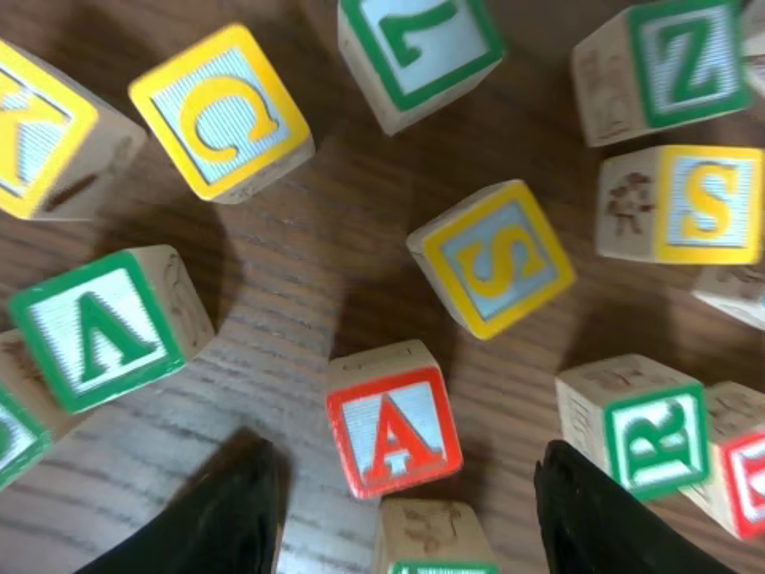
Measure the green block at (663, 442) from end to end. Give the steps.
Real size ~ 2.8 cm
Edge pixels: (608, 455), (706, 432)
Apparent size = sqrt((706 - 608)**2 + (455 - 432)**2) = 101 px
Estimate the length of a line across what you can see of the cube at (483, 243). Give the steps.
Real size ~ 3.2 cm
Edge pixels: (459, 204), (528, 313)
Apparent size = sqrt((528 - 459)**2 + (313 - 204)**2) = 129 px
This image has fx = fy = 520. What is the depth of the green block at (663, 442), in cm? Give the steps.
Depth = focal length * real size / apparent size = 520 * 2.8 / 101 = 14.4 cm
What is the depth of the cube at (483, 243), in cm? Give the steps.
Depth = focal length * real size / apparent size = 520 * 3.2 / 129 = 12.9 cm
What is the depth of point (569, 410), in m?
0.16
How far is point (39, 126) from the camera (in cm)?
11.0
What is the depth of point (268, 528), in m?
0.09
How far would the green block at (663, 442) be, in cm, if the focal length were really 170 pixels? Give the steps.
Depth = focal length * real size / apparent size = 170 * 2.8 / 101 = 4.7 cm
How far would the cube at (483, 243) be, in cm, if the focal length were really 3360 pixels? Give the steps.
Depth = focal length * real size / apparent size = 3360 * 3.2 / 129 = 83.3 cm
